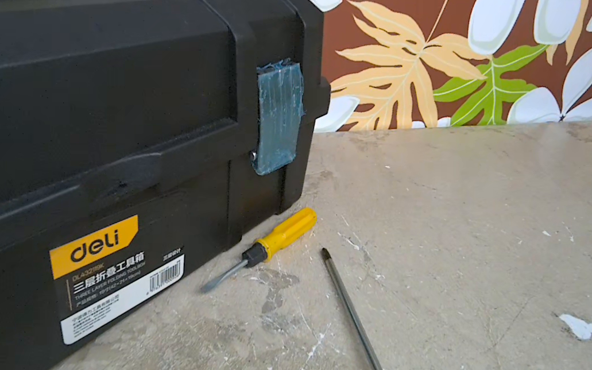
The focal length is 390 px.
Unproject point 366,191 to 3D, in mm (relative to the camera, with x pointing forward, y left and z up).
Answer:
(417, -73, -6)

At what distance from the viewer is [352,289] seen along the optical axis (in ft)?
0.979

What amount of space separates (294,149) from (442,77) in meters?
0.387

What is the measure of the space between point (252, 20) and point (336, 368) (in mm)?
210

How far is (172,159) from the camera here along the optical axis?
0.701ft

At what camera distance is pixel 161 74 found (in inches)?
7.73

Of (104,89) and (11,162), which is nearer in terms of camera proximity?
(11,162)

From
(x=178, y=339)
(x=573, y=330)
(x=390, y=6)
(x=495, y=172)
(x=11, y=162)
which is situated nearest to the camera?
(x=11, y=162)

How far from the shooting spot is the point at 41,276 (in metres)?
0.182

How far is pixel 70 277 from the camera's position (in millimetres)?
196

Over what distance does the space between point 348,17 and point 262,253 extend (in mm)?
343

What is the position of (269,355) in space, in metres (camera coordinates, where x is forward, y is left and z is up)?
(0.243, 0.018, -0.101)

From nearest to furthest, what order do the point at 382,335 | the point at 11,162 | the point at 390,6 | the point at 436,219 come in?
the point at 11,162, the point at 382,335, the point at 436,219, the point at 390,6

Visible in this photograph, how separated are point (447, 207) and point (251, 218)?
21.0 cm

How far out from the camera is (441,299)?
300 millimetres

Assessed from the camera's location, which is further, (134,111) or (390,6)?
(390,6)

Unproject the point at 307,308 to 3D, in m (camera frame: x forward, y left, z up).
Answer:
(0.278, -0.007, -0.083)

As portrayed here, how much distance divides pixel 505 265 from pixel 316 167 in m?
0.206

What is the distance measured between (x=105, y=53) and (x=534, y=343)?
313mm

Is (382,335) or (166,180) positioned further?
(382,335)

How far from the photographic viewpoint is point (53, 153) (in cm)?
16.5

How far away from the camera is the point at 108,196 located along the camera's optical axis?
18.8 centimetres

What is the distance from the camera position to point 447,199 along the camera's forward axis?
1.385 feet
